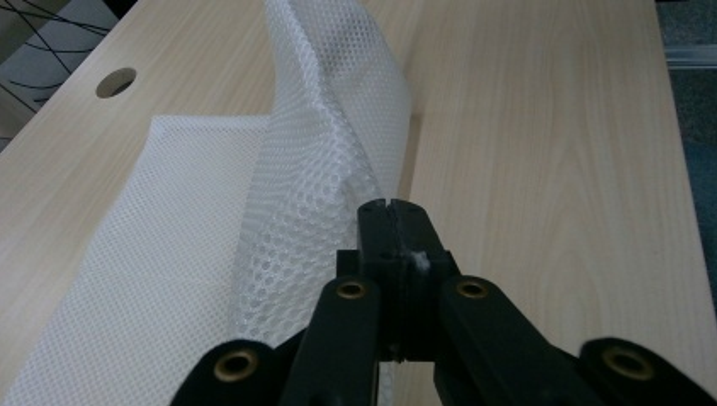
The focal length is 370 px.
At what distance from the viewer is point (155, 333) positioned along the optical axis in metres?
0.237

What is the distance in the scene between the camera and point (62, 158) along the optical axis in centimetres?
35.7

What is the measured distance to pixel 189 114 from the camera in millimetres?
354

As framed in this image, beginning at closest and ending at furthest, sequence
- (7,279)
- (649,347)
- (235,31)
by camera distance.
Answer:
(649,347)
(7,279)
(235,31)

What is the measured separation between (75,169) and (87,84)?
0.455 feet

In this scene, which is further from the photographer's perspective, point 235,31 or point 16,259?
point 235,31

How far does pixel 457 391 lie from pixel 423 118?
0.249 m

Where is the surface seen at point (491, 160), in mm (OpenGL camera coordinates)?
(93, 30, -256)

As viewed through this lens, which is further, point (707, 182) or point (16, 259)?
point (16, 259)

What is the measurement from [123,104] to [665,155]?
475mm

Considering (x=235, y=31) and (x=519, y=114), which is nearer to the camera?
(x=519, y=114)

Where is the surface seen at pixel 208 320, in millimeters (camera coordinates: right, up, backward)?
(-96, -75, -234)

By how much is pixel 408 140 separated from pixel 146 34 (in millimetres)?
387

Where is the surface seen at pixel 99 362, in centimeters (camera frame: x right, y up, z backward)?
(-16.6, -10.3, -23.5)

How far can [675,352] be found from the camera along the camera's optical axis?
0.176 metres

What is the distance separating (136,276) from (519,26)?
0.377 metres

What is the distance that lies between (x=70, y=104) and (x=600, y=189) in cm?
51.3

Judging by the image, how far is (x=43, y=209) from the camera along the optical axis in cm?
32.4

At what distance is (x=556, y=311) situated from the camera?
7.73 inches

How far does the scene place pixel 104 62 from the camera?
0.444 m

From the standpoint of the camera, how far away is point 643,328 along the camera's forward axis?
18.4 cm

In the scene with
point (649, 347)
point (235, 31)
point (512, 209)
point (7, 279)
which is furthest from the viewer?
point (235, 31)

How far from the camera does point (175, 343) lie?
230mm
